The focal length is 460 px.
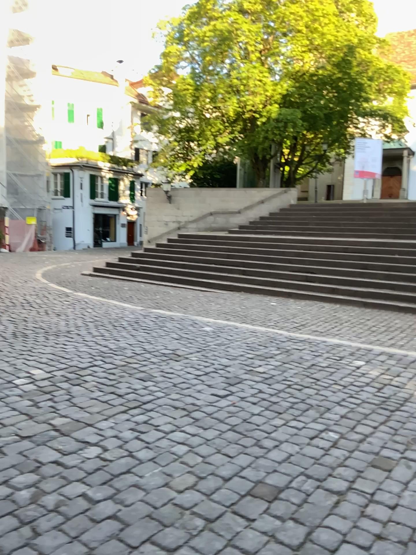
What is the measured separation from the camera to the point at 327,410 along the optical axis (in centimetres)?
351

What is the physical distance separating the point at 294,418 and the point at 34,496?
6.00ft

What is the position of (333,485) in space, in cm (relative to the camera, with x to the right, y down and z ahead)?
(65, 111, 238)

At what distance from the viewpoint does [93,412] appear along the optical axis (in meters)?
3.28

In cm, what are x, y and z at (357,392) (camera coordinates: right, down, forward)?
(130, 104, 397)

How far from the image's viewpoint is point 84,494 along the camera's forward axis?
2215mm

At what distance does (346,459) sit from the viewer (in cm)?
269

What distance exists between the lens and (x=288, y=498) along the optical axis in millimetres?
2246

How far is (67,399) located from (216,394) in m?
1.17

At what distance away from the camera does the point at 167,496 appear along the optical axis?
2.23 meters

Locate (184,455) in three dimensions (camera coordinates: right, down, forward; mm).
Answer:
(-133, 1060, 2660)

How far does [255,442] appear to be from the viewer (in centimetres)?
288

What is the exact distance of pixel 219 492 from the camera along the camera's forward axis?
2.29 metres

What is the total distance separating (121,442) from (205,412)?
75cm

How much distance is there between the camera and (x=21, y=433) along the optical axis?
2887mm
